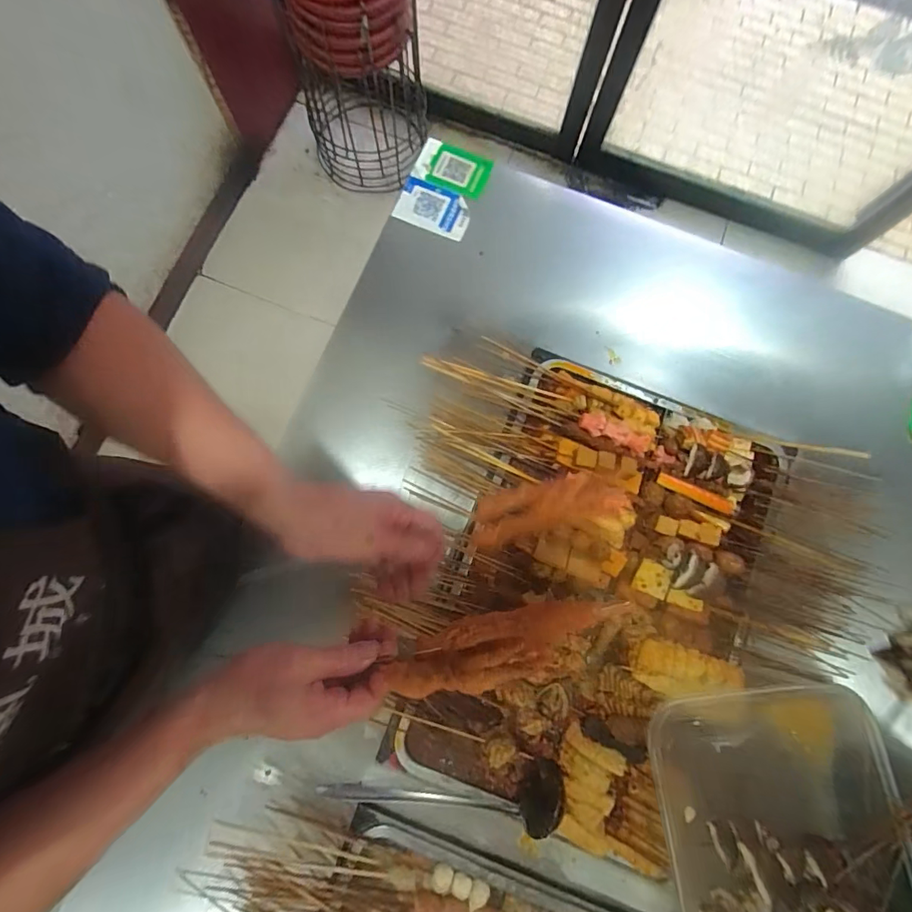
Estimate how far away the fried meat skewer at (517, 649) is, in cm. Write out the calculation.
Opposite edges: (386, 691), (627, 603)
Physical span ≈ 19.3 cm
Span in the image = sqrt((627 - 386)^2 + (691 - 603)^2) = 257 px
Focal length ≈ 470 px
Distance = focal length * physical span / span in the image = 470 * 19.3 / 257 = 35.3 cm
